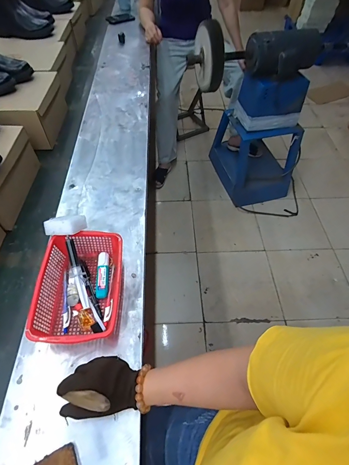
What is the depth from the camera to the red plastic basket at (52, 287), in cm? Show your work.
Opposite edges: (79, 231), (79, 343)
True size across the line of sight ≈ 22.8 cm
Size in pixels = 343 − 231 = 112 px
Focal length ≈ 260 px
Depth = focal length × true size ÷ size in pixels = 260 × 22.8 ÷ 112 = 52.9 cm
